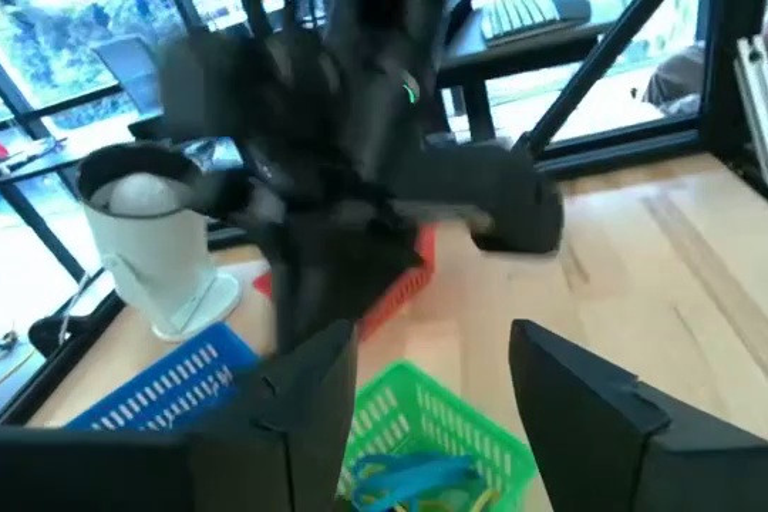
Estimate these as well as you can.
### In the wrist camera's image, what's the vertical gap between the green basket at (400, 477) and the gripper's pointing direction?
1. 157 mm up
2. 157 mm down
2. 157 mm down

### How far should the hand move laterally to line up with the green basket at (400, 477)?
4 mm left

### The green basket at (400, 477): how far in front of the fingers, along the direction the hand points?
1. 309 mm
2. 188 mm
3. 115 mm
3. 115 mm

